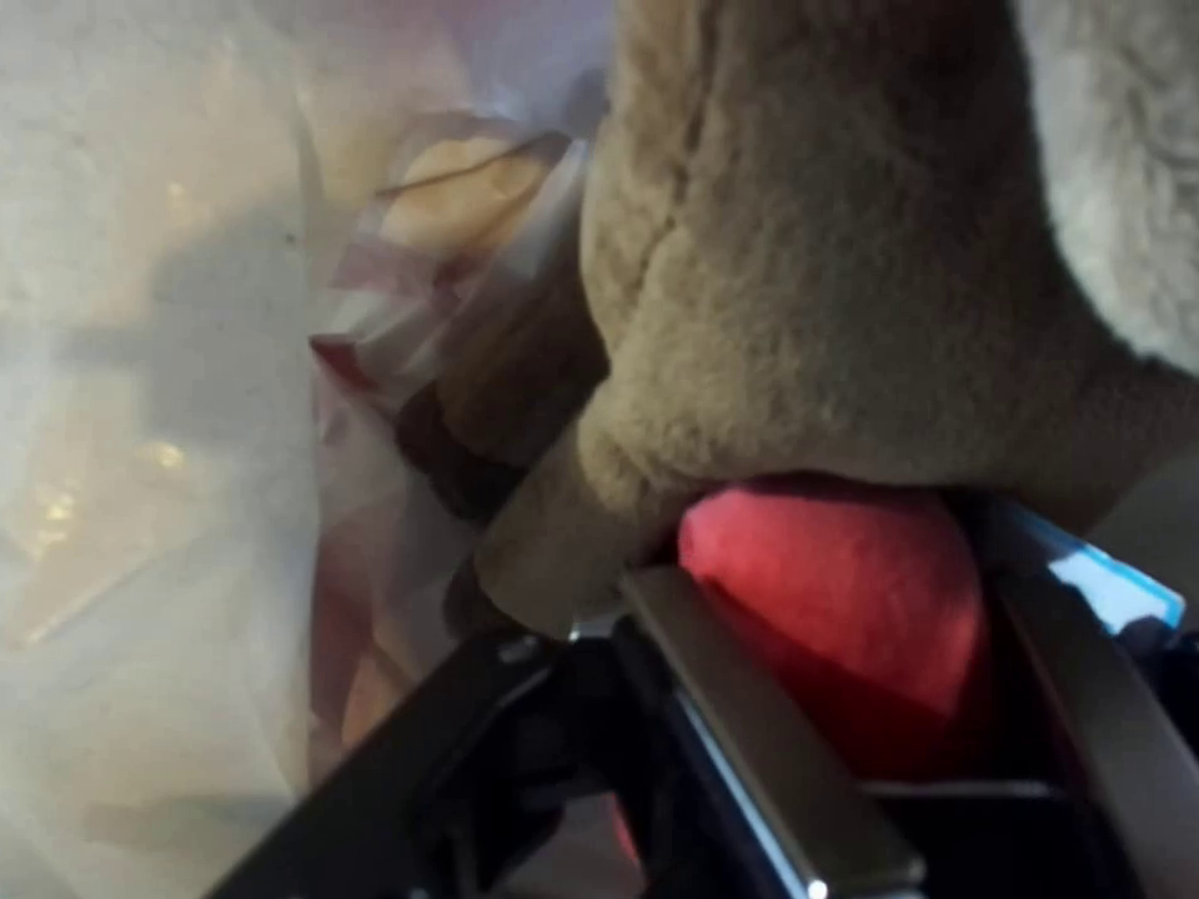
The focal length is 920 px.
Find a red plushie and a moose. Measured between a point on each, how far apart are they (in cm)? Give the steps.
Red plushie: pixel (856, 612), depth ≈ 10.9 cm
Moose: pixel (856, 262), depth ≈ 9.2 cm
Offset in the image plane ≈ 3.8 cm
Depth offset = 10.9 - 9.2 = 1.7 cm
Distance = √(offset in the image plane² + depth offset²) = √(3.8² + 1.7²) = 4.2 cm
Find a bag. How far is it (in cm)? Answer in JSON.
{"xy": [83, 373], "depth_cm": 13.2}
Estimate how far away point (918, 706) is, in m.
0.11
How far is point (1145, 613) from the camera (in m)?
0.12
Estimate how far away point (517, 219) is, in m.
0.17
